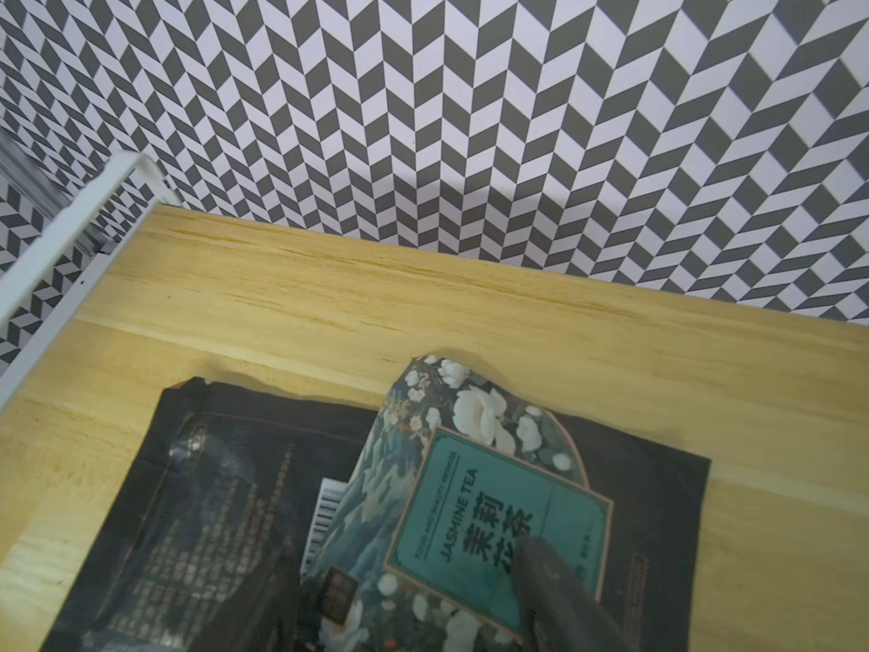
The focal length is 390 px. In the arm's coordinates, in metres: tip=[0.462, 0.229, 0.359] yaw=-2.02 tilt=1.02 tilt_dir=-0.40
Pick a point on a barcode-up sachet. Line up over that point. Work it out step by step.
Barcode-up sachet: pixel (330, 495)
Where the gripper would land: (383, 556)
Gap right in the image ≈ -0.015 m
Gap up in the image ≈ 0.014 m
Image right, in the arm's axes = (cos(yaw), sin(yaw)) = (cos(-2.02), sin(-2.02)) = (-0.434, -0.901)
Image up, in the arm's axes = (-sin(yaw), cos(yaw)) = (0.901, -0.434)
Move = gap right × image right + gap up × image up = -0.015 × (-0.434, -0.901) + 0.014 × (0.901, -0.434) = (0.019, 0.007) m
Goal = tip + move = (0.462, 0.229) + (0.019, 0.007) = (0.481, 0.236) m
Length of the move = √(0.019² + 0.007²) = 0.02025 m
Lined up to begin with (within 0.02 m)? 0.02025 ≥ 0.02, so no
